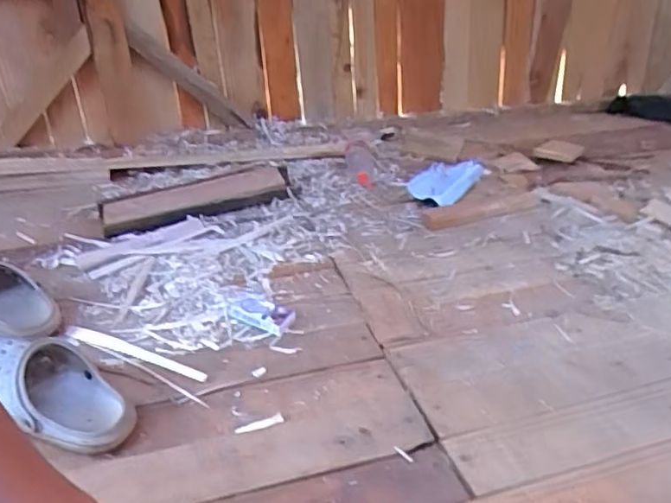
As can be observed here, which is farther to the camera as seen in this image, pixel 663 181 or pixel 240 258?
pixel 663 181

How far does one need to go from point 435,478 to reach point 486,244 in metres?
0.577

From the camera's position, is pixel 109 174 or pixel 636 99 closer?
pixel 109 174

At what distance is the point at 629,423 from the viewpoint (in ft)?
2.578

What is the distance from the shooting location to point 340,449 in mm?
740

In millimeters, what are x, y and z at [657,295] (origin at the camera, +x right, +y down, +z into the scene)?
(562, 76, 1041)

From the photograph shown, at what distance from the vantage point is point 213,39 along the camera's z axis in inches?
62.85

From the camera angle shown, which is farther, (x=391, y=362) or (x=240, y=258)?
(x=240, y=258)

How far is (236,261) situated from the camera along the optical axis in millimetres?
1107

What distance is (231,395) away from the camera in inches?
32.12

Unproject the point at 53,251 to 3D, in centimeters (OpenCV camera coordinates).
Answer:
(-53.2, -0.1, 110.4)

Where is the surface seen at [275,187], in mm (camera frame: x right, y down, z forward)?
(-130, -139, 1270)

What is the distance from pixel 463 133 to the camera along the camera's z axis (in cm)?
172.4

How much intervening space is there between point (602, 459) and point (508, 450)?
11.3 centimetres

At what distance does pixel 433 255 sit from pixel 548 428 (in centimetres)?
43.3

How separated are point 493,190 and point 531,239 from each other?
212 mm

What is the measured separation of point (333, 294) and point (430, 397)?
282 mm

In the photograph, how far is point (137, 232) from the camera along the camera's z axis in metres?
1.149

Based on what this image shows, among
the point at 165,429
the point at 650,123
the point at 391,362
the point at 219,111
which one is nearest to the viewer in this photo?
the point at 165,429

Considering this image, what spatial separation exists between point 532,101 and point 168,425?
1.544m

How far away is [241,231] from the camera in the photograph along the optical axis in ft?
3.940

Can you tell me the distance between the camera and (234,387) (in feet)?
2.723

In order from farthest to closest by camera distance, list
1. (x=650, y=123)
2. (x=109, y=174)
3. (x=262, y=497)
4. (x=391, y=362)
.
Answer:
(x=650, y=123) > (x=109, y=174) > (x=391, y=362) > (x=262, y=497)
